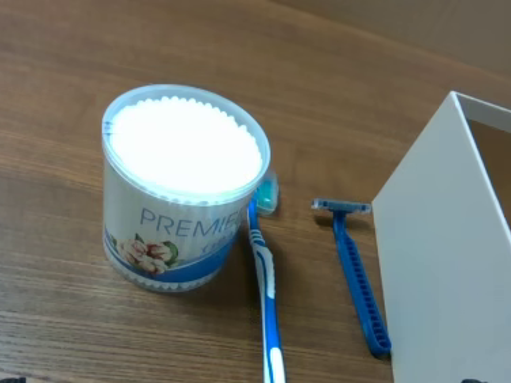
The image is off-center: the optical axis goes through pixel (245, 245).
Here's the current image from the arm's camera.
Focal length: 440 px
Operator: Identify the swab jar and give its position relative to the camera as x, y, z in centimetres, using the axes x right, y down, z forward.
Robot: (-2.9, -4.9, 21.0)
